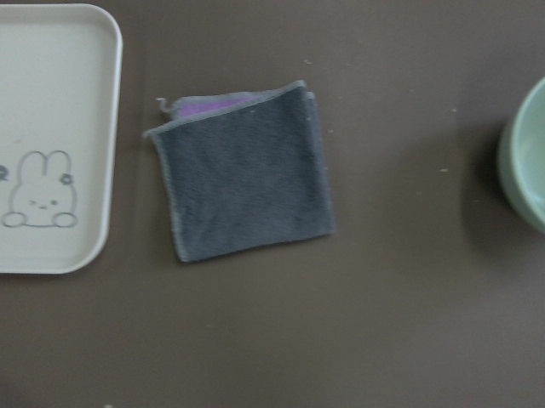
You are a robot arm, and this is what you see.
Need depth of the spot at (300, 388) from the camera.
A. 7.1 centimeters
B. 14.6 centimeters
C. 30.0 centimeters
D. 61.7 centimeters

C

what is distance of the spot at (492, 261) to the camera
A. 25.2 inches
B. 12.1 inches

B

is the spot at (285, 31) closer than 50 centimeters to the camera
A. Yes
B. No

A

